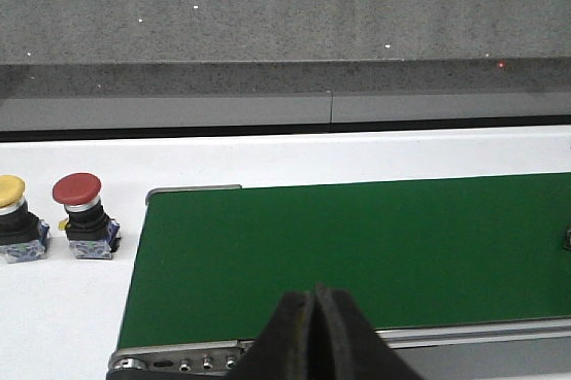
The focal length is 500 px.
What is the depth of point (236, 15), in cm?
63.5
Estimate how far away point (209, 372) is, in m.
0.32
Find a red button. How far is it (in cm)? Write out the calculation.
Pixel: (77, 188)
Endpoints: (53, 189), (99, 189)
Size in the image = 99 - 53 = 46 px
Actual size ~ 3.7 cm
Depth = focal length * actual size / size in the image = 500 * 3.7 / 46 = 40.2 cm
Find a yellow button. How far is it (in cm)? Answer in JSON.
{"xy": [2, 190], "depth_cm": 41.7}
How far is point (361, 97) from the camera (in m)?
0.59
